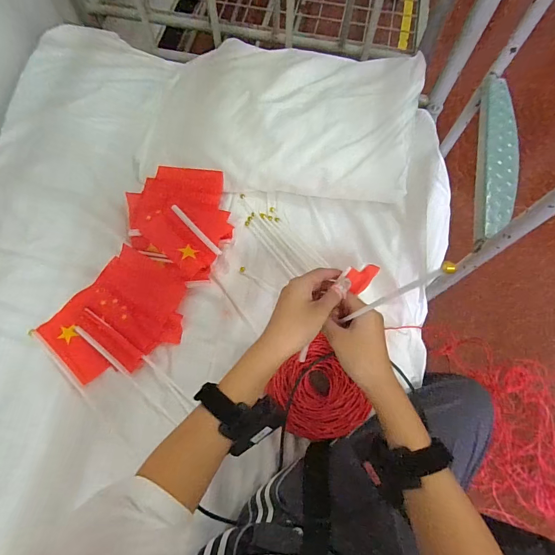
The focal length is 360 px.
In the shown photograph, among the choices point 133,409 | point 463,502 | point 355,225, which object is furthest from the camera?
point 355,225

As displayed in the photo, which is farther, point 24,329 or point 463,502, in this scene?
point 24,329

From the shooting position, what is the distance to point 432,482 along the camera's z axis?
1.067 feet

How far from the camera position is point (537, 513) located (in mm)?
804

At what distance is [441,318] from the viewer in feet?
3.759

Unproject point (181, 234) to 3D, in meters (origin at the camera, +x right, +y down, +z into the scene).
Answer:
(-0.162, -0.072, 0.602)

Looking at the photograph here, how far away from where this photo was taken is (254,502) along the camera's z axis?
1.563 ft

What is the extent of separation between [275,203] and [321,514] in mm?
492

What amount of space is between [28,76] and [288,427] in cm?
89.1

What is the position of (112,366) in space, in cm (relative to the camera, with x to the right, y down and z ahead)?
(-27.2, 14.6, 58.5)

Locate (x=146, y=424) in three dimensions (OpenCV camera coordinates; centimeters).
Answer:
(-20.5, 23.1, 55.9)

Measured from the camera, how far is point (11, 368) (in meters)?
0.578

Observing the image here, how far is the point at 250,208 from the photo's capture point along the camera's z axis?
66.4 cm

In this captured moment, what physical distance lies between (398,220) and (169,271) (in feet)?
1.314

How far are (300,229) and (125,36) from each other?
0.876 m

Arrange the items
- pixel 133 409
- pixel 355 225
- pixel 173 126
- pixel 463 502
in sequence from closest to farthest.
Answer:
1. pixel 463 502
2. pixel 133 409
3. pixel 355 225
4. pixel 173 126

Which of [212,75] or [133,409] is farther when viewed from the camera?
[212,75]

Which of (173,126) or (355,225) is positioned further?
(173,126)

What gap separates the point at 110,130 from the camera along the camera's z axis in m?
0.717

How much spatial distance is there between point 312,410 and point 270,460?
100 mm

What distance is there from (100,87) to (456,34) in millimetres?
731

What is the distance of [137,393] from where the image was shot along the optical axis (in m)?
0.568

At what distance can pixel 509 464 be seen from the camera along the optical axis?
0.873 m
